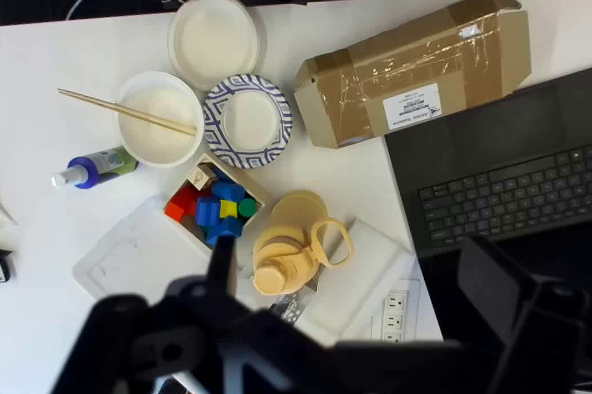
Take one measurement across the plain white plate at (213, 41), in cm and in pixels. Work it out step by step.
Real size: about 14.7 cm
Opposite edges: (170, 56), (253, 22)
Size in the image = sqrt((253 - 170)^2 + (56 - 22)^2) = 90 px
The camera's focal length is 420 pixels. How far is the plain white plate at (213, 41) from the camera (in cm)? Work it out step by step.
Distance from the camera = focal length * real size / size in the image = 420 * 14.7 / 90 = 68.6 cm
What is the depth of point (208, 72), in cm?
69.6
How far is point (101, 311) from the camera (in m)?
0.105
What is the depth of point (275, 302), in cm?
67.8
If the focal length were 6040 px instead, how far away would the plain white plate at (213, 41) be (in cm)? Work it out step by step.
Distance from the camera = focal length * real size / size in the image = 6040 * 14.7 / 90 = 986.5 cm
